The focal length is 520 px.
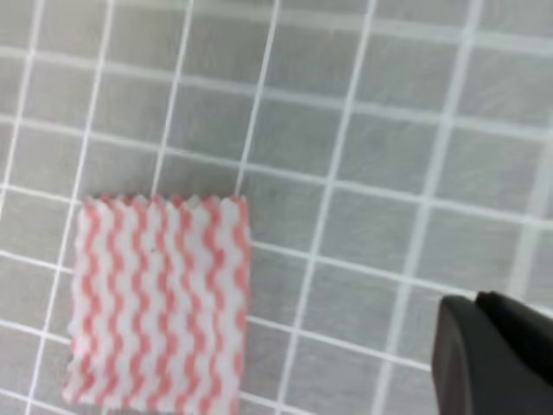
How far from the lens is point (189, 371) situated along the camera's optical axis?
0.928 ft

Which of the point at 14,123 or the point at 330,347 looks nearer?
the point at 330,347

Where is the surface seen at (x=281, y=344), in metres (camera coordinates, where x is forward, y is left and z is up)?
(0.274, -0.007, -0.064)

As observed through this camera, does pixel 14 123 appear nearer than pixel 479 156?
No

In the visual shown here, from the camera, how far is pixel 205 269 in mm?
285

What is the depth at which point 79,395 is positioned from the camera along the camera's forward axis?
0.302 meters

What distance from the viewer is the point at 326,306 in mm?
269

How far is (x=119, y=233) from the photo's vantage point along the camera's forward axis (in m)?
0.298

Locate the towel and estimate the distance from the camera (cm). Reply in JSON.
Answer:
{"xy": [160, 303], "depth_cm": 29.0}

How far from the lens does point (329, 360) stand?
0.878 feet

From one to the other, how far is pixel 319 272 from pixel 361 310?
28 millimetres

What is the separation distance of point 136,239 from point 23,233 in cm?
7.5

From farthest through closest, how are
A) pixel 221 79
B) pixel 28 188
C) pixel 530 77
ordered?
pixel 28 188 > pixel 221 79 > pixel 530 77

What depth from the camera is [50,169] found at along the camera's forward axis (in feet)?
1.022

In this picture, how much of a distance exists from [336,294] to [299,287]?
0.019m

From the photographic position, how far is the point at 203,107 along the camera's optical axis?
287 millimetres

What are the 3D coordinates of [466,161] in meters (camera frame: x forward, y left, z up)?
(0.253, -0.095, 0.029)

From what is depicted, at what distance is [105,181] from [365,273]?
154 mm
